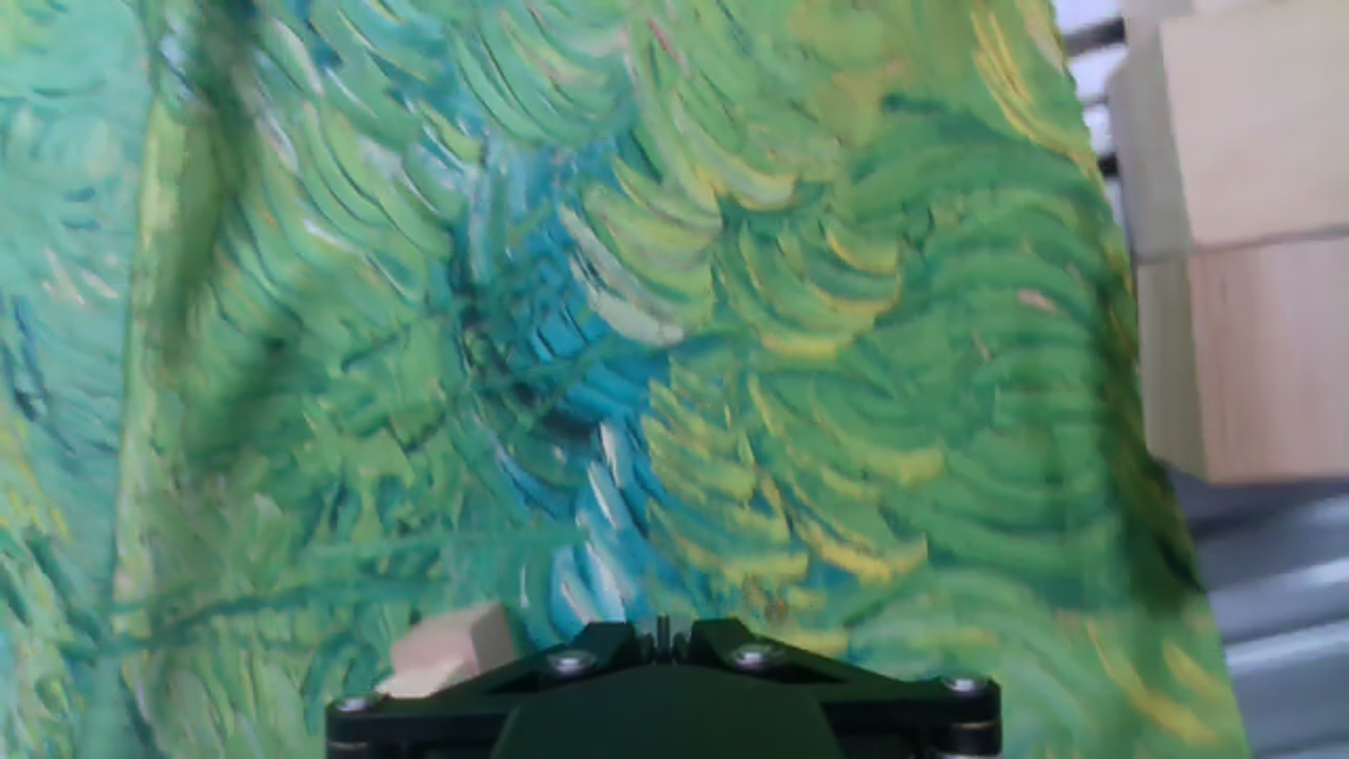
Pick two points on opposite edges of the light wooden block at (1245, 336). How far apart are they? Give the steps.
Physical size: about 5.9 cm
Endpoints: (1243, 252), (1249, 482)
Size in pixels = sqrt((1249 - 1243)^2 + (482 - 252)^2) = 230 px
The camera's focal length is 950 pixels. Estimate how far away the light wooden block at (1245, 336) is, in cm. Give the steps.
Distance = focal length * physical size / size in pixels = 950 * 5.9 / 230 = 24.4 cm
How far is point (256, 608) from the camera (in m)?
0.366
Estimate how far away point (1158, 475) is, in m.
0.305
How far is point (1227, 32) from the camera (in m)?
0.240
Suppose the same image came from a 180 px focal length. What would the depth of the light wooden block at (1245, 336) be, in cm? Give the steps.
Distance = focal length * physical size / size in pixels = 180 * 5.9 / 230 = 4.6 cm
